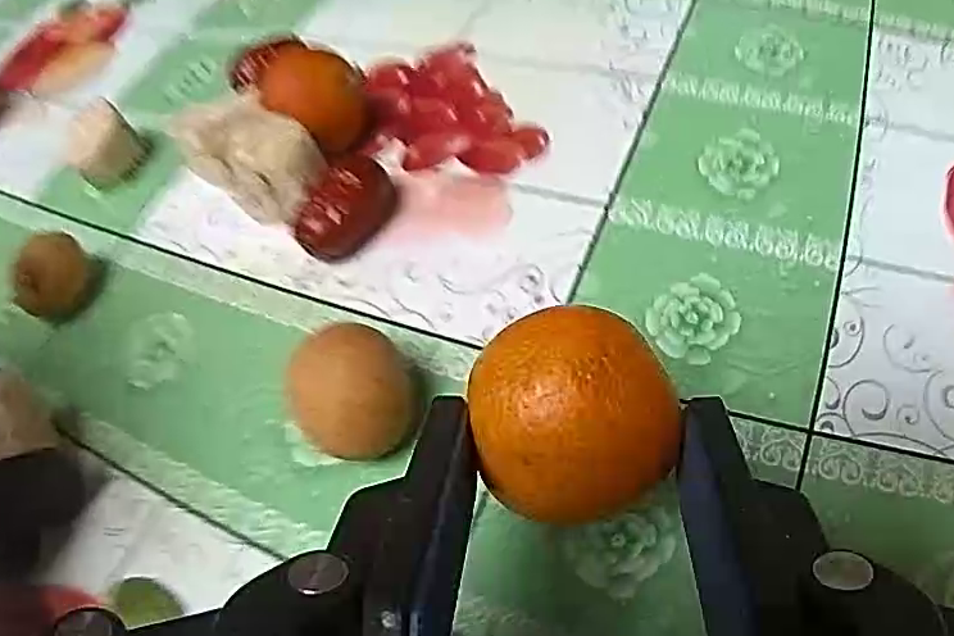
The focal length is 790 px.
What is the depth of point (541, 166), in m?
0.210
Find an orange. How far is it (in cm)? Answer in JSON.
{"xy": [572, 401], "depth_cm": 11.0}
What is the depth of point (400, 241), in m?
0.198
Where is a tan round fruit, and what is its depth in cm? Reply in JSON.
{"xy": [351, 396], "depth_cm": 14.6}
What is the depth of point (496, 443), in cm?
11.2
